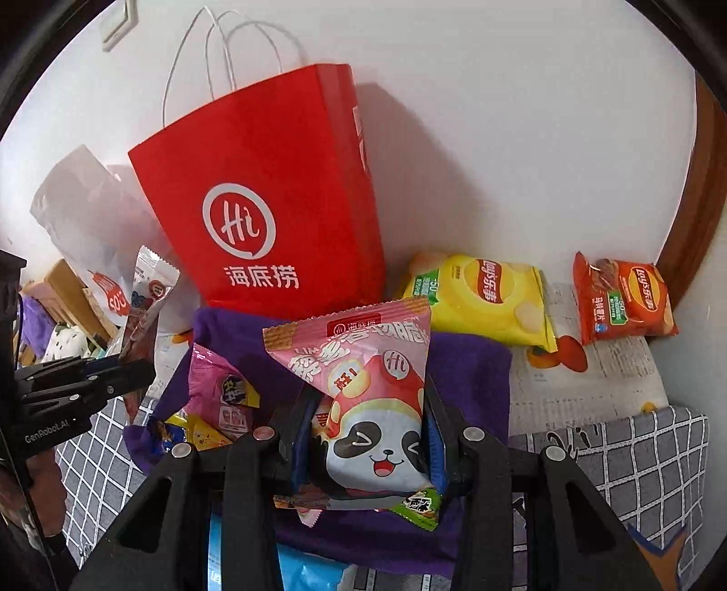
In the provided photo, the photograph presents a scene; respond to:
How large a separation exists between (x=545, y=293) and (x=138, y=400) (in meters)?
0.458

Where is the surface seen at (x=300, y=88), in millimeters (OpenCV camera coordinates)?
(-45, -142, 136)

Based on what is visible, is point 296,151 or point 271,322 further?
point 271,322

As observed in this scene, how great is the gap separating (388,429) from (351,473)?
0.018m

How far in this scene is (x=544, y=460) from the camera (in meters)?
0.063

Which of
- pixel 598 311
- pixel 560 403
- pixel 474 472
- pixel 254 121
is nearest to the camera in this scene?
pixel 474 472

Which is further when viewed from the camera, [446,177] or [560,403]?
[446,177]

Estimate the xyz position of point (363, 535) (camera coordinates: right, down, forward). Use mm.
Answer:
(-5, 174, 164)

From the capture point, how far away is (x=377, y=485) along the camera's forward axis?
74 mm

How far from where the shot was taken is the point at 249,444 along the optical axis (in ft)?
0.234

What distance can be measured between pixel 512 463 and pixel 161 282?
187 millimetres

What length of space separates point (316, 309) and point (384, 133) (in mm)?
201

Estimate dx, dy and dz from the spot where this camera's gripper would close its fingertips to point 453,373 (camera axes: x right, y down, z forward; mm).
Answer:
(75, 23, 117)

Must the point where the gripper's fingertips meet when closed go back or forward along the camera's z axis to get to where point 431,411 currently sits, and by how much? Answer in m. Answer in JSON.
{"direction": "back", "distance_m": 0.039}

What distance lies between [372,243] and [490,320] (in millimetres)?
147

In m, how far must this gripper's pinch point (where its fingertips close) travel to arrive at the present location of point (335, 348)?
0.037

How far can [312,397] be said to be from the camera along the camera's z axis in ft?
0.323

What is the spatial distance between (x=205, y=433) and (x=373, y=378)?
18.2cm

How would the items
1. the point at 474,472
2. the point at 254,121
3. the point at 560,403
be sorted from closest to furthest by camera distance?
the point at 474,472
the point at 254,121
the point at 560,403

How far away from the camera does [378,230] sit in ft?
1.091

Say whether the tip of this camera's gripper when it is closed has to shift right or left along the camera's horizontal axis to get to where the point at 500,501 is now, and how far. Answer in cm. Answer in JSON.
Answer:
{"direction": "right", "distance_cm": 3.0}

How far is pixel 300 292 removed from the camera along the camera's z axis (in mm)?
279

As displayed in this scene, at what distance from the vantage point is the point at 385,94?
21.7 cm

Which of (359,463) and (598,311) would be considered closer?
(359,463)

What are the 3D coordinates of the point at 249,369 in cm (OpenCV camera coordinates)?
(-13.6, 6.8, 29.0)

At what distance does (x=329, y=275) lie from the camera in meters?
0.256

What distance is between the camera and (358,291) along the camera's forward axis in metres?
0.265
